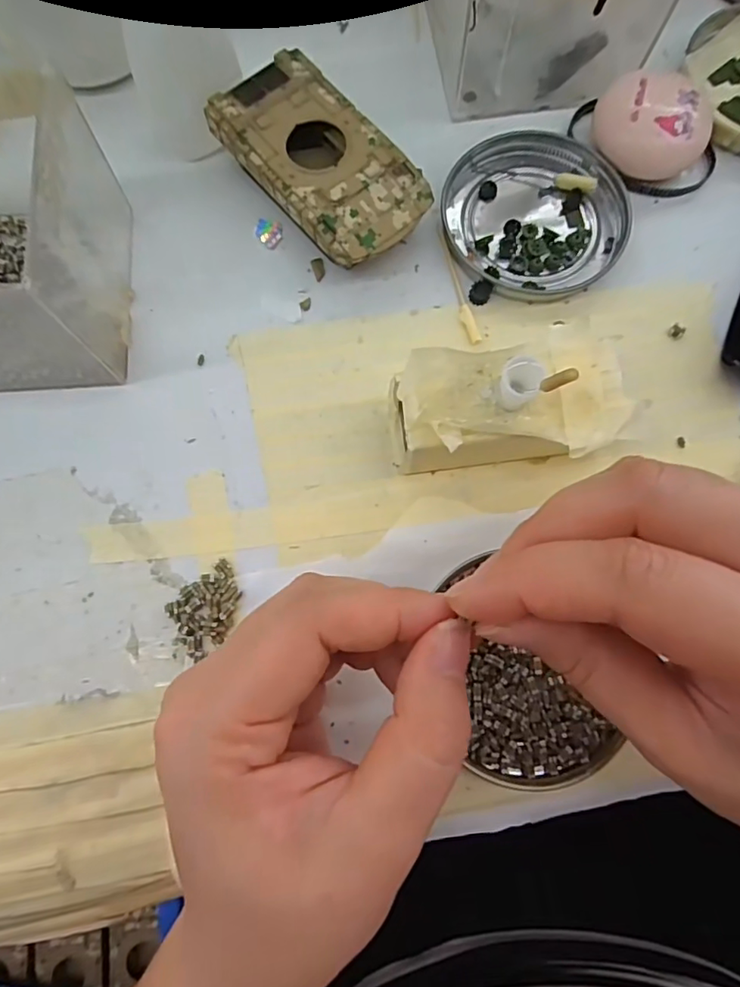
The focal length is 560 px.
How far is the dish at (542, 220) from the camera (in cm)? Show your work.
Opposite edges: (439, 217), (632, 217)
True span ~ 8.4 cm
Apparent span = 632 - 439 = 193 px
Distance from the camera = focal length * true span / apparent span = 560 * 8.4 / 193 = 24.4 cm
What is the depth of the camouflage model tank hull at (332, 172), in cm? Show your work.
Opposite edges: (243, 79), (404, 240)
True span ~ 9.7 cm
Apparent span = sqrt((404 - 243)**2 + (240 - 79)**2) = 228 px
Distance from the camera = focal length * true span / apparent span = 560 * 9.7 / 228 = 23.8 cm
